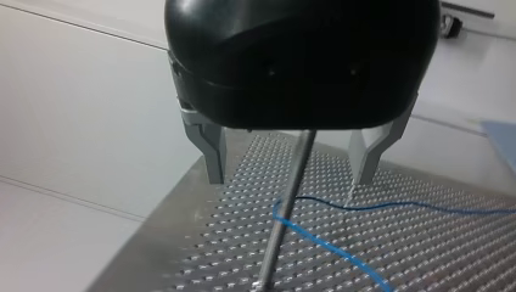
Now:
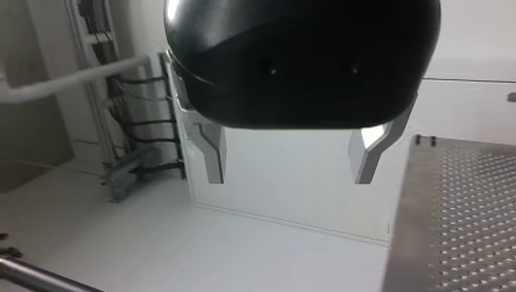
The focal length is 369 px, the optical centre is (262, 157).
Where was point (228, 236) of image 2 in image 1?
[27, 218]
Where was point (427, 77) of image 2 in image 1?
hidden
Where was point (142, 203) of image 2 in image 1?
out of view
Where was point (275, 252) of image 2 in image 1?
[84, 240]
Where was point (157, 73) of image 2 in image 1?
out of view
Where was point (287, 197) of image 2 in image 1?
[112, 181]
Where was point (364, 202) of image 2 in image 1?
hidden
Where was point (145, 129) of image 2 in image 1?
out of view
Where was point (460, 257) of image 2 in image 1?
[226, 233]
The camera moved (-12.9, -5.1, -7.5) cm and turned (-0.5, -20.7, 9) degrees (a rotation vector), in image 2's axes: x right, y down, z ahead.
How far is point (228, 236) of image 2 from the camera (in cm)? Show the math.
Same point in image 1: (27, 218)
Lens distortion: small
With the camera's turn undone = (27, 218) rotated by (0.5, 20.7, -9) degrees = (195, 228)
Disparity in x = 195 - 228 = -33 px
Pixels from centre = 195 - 262 = -67 px
Depth = (focal length · move right - pixels from centre · move ahead) / disparity = (369 · (-12.9) - (-67) · (-7.5)) / (-33) = (-4760.1 - 502.5) / (-33) = -5262.6 / (-33) = 159.5 cm
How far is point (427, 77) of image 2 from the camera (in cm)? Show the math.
Same point in image 1: hidden, so can't triangulate
Estimated depth ≈ 119.2 cm
